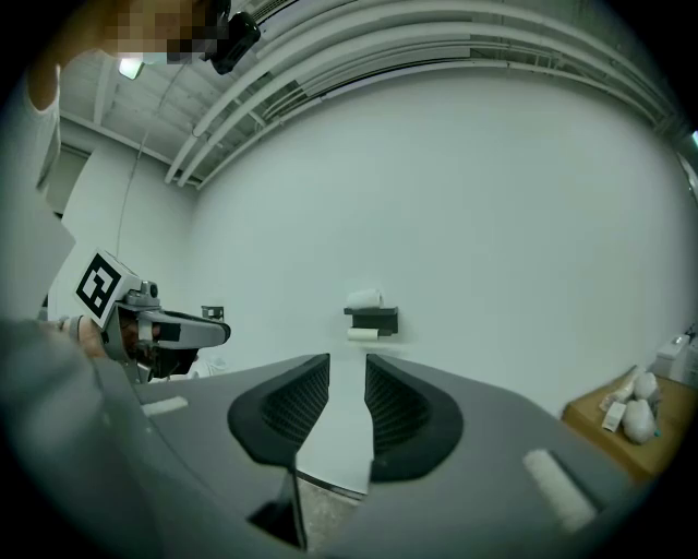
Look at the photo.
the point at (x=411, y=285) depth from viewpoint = 54 cm
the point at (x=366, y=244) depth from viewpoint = 63 cm
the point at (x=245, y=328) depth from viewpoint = 83 cm
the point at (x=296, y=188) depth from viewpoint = 83 cm
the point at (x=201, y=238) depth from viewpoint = 129 cm
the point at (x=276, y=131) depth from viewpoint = 108 cm
